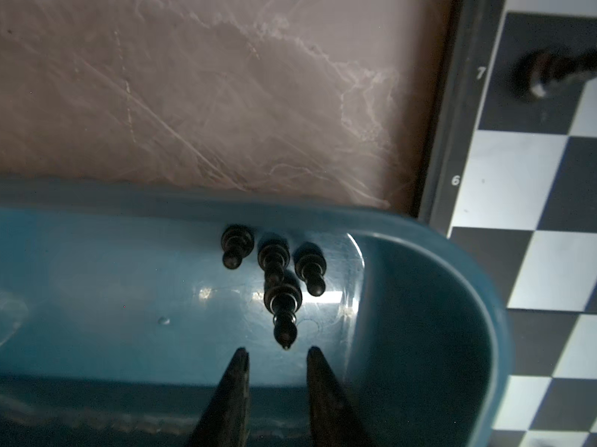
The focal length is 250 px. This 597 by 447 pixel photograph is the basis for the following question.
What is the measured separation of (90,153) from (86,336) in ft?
0.31

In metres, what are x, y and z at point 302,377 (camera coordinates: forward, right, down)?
(0.151, 0.001, 0.086)

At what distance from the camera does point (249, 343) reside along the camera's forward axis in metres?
0.14

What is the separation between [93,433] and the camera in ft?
0.46

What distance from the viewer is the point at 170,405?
14.7 cm

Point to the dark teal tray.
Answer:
(161, 197)

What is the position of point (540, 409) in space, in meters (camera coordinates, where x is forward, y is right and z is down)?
(0.146, 0.128, 0.092)

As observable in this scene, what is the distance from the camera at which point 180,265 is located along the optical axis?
12.2 cm

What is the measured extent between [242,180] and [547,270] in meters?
0.14

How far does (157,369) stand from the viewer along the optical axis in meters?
0.14

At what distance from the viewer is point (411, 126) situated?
0.380 feet

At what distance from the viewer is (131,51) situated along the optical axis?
9.7 cm

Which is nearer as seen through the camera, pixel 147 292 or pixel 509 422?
pixel 147 292

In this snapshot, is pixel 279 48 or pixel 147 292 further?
pixel 147 292

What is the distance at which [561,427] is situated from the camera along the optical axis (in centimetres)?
15.1

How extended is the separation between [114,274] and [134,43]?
0.10 meters

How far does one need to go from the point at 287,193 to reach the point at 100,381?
152 millimetres
